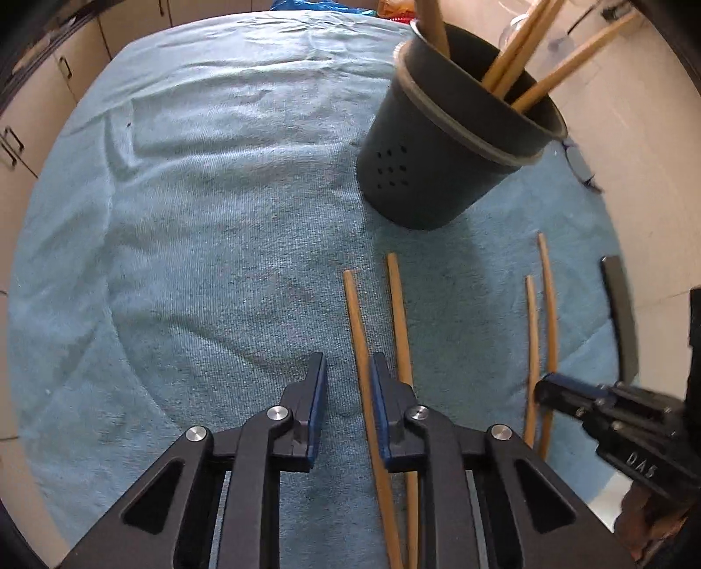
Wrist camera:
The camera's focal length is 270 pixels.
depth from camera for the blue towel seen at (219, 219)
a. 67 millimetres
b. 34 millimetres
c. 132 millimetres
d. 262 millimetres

c. 132 millimetres

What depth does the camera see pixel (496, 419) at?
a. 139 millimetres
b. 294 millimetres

a. 139 millimetres

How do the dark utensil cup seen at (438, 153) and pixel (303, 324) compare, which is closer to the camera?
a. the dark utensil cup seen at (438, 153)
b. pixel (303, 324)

a. the dark utensil cup seen at (438, 153)

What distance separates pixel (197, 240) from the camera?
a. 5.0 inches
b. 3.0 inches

a. 5.0 inches

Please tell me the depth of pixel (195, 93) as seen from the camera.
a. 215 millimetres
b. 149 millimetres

b. 149 millimetres

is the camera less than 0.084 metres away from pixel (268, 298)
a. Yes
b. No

b. No

